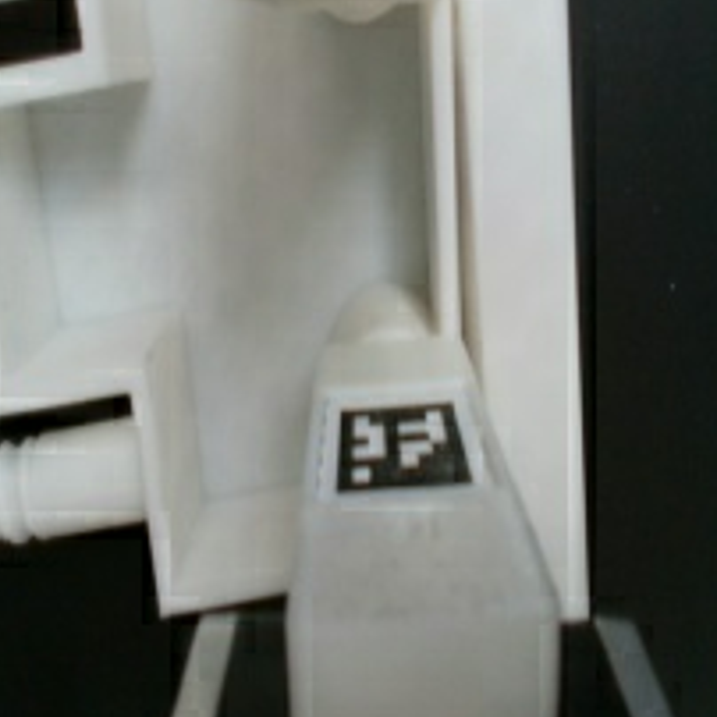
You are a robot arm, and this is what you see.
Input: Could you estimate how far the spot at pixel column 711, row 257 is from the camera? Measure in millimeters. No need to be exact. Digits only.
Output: 146
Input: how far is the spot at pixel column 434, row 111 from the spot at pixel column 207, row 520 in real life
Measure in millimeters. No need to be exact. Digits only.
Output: 83
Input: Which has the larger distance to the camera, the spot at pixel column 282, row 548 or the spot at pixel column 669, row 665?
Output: spot at pixel column 669, row 665
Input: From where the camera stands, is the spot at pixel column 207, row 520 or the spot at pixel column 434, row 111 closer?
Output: spot at pixel column 434, row 111
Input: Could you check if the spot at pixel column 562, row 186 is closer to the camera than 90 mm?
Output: no
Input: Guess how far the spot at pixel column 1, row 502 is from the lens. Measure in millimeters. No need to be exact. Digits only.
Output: 138
